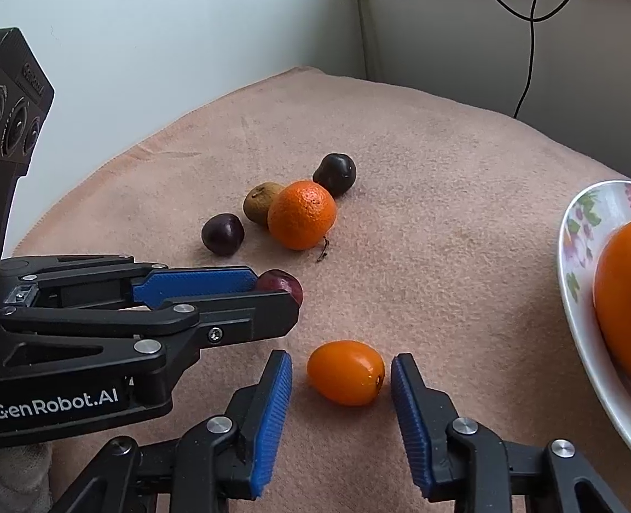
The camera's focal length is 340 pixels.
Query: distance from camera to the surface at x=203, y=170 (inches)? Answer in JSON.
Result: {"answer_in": 10}
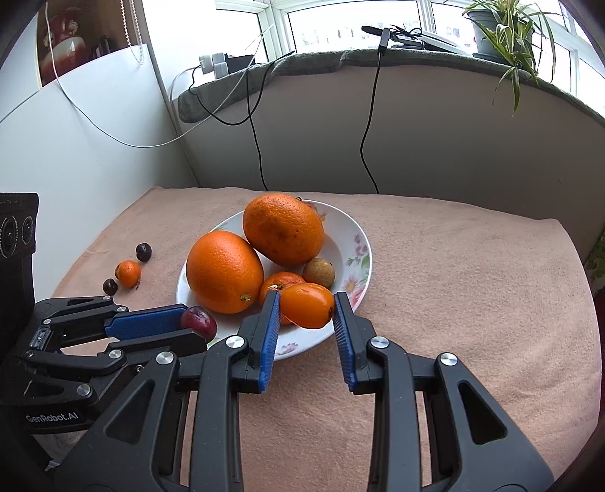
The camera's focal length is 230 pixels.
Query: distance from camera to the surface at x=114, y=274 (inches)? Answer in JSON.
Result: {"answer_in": 11}
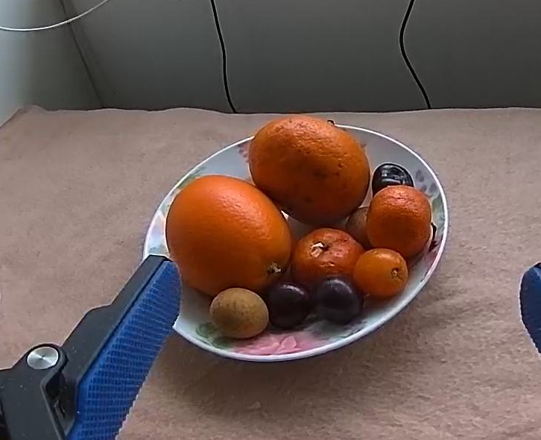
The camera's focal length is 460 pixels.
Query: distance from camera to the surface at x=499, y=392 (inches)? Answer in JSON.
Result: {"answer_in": 7}
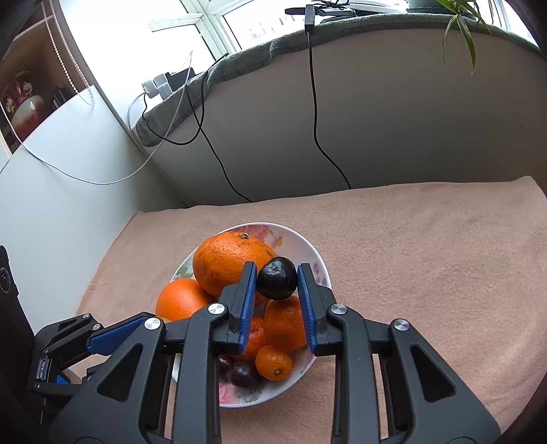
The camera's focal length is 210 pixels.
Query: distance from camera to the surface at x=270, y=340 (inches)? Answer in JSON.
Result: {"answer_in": 5}
